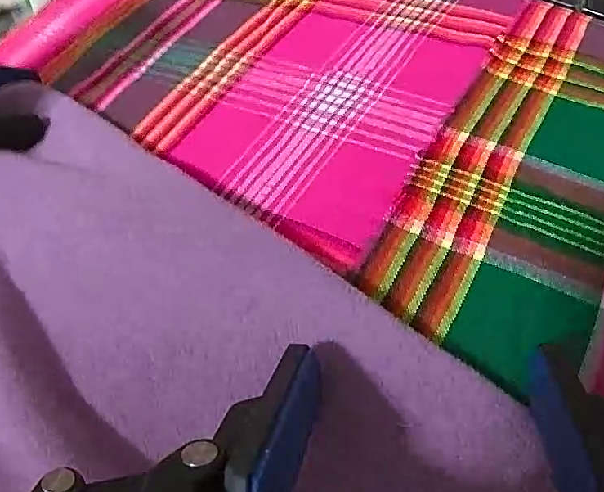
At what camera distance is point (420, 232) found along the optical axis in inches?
5.84

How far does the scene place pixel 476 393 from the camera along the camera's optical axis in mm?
114

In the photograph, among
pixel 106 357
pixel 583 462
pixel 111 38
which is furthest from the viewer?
pixel 111 38

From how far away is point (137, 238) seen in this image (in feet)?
0.553

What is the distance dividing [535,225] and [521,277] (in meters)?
0.019

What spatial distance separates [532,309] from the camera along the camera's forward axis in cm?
12.5

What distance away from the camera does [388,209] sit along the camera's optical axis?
156mm

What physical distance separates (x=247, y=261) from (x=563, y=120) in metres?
0.120

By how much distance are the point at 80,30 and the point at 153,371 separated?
27.2 centimetres

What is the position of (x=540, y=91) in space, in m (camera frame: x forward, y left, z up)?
(0.169, -0.089, 0.059)

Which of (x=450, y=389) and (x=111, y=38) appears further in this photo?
(x=111, y=38)

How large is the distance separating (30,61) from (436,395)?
340 mm

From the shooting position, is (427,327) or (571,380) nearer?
(571,380)

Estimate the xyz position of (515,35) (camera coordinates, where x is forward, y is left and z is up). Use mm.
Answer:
(190, -89, 92)

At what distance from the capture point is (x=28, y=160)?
210mm

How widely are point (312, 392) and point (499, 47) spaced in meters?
0.159

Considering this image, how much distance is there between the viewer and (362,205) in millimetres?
159

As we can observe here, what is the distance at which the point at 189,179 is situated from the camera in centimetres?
17.7

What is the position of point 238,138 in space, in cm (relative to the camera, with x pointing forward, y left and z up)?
(19.3, 2.6, 4.1)

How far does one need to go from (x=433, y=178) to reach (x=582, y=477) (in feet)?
0.357

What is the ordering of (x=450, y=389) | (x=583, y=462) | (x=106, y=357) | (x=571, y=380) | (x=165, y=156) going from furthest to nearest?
(x=165, y=156), (x=106, y=357), (x=450, y=389), (x=571, y=380), (x=583, y=462)

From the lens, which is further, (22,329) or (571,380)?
(22,329)

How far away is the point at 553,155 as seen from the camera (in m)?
0.151
